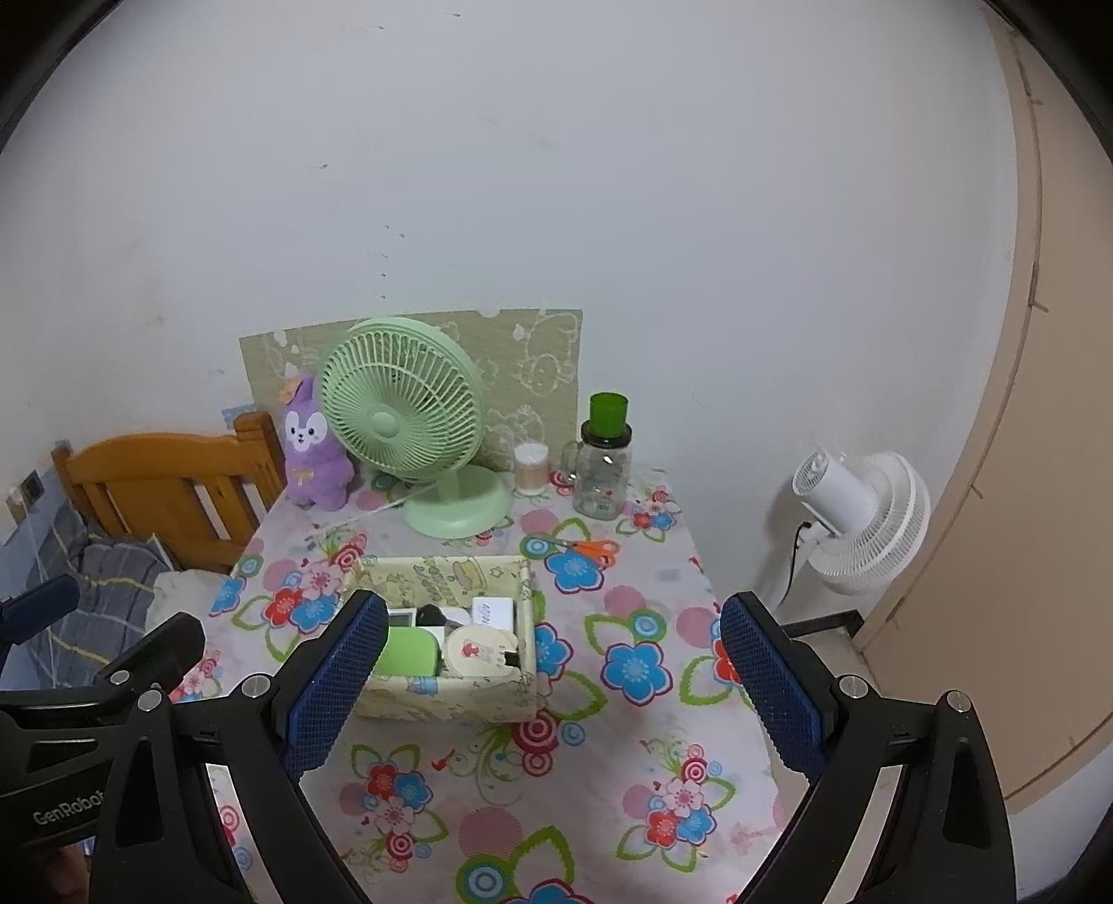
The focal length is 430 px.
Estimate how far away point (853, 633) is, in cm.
118.6
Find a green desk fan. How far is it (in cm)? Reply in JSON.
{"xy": [400, 387], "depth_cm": 42.9}
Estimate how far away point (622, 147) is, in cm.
47.0
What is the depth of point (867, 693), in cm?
6.2
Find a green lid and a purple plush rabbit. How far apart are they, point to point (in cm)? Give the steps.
Green lid: at (609, 406), depth ~ 55.9 cm
Purple plush rabbit: at (318, 466), depth ~ 61.8 cm
Offset in the image plane ~ 45.9 cm
Depth offset = 61.8 - 55.9 = 5.9 cm
Distance = sqrt(offset in the image plane**2 + depth offset**2) = sqrt(45.9**2 + 5.9**2) = 46.3 cm
